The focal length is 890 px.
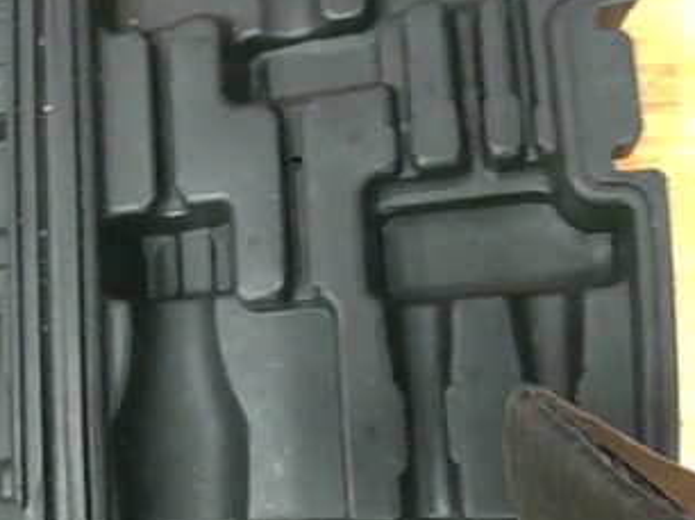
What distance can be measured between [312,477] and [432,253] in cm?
6.4

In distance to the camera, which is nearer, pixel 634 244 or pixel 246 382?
pixel 634 244

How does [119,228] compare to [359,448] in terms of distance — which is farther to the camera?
[119,228]

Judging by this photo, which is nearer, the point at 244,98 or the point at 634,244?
the point at 634,244

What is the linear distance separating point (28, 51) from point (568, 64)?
14.1cm

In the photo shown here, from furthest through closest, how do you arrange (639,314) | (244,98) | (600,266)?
1. (244,98)
2. (600,266)
3. (639,314)

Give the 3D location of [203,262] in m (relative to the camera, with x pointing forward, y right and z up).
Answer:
(0.245, -0.040, -0.001)

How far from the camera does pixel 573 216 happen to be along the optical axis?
0.217 m

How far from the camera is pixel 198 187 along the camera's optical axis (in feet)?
0.750

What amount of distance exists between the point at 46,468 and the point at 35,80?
0.104m

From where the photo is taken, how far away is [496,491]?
20.5 centimetres

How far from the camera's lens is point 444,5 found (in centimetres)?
22.5

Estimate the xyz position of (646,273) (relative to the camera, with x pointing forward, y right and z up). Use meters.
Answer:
(0.200, 0.065, -0.003)

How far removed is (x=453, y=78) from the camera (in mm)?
221

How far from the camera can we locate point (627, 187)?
7.92 inches

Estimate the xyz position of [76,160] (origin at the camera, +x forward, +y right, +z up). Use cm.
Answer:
(22.9, -7.2, 2.6)

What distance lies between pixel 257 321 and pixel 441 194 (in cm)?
5.7

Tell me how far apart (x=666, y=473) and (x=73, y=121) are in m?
0.178

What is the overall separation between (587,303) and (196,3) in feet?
0.435

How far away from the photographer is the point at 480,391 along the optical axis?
208mm

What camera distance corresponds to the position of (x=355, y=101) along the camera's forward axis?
0.223m

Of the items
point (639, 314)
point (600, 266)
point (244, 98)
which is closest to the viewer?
point (639, 314)

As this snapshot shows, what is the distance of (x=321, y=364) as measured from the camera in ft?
0.732
